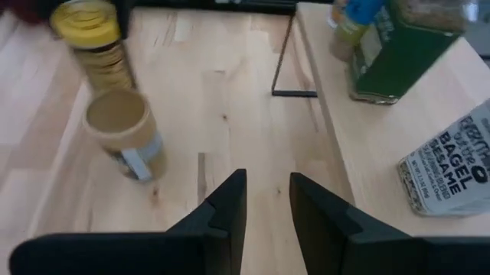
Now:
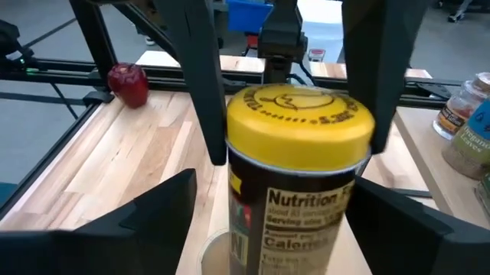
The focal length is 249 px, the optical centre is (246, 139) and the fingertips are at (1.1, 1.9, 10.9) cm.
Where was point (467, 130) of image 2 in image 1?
[345, 16]
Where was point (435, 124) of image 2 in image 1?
[328, 18]
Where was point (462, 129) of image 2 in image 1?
[342, 16]
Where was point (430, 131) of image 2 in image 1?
[325, 25]
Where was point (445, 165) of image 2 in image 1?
[329, 55]
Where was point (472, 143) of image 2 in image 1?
[347, 27]
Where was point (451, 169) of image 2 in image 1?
[332, 57]
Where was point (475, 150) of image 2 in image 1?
[348, 33]
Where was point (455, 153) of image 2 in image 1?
[336, 42]
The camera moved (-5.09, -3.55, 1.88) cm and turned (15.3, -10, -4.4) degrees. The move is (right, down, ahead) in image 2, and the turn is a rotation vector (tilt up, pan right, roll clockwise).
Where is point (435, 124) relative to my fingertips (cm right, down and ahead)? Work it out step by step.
Same point in image 1: (328, 18)
Lens distortion: small
Without the rotation = (328, 18) rotated by (-15.3, 10, 4.4) degrees = (377, 95)
Parallax in x = 377 - 435 = -58 px
Pixels from centre = 377 - 246 = 131 px
Depth = (focal length * move right - pixels from centre * move ahead) / parallax = (249 * (-5.09) - 131 * 1.88) / (-58) = (-1267.41 - 246.28) / (-58) = -1513.69 / (-58) = 26.1 cm
Right of the camera ≈ 20.0 cm
Down from the camera ≈ -1.6 cm
From the fingertips = (right, down, depth) - fingertips = (20.0, -1.6, 26.1) - (1.1, 1.9, 10.9) = (18.9, -3.5, 15.2) cm
Between the fingers? no
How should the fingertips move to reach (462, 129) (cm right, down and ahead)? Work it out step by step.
Same point in image 1: (342, 16)
Lens distortion: small
Without the rotation = (342, 16) rotated by (-15.3, 10, 4.4) degrees = (392, 93)
Parallax in x = 392 - 462 = -70 px
Pixels from centre = 392 - 246 = 146 px
Depth = (focal length * move right - pixels from centre * move ahead) / parallax = (249 * (-5.09) - 146 * 1.88) / (-70) = (-1267.41 - 274.48) / (-70) = -1541.89 / (-70) = 22.0 cm
Right of the camera ≈ 19.3 cm
Down from the camera ≈ -0.9 cm
From the fingertips = (right, down, depth) - fingertips = (19.3, -0.9, 22.0) - (1.1, 1.9, 10.9) = (18.2, -2.8, 11.1) cm
Between the fingers? no
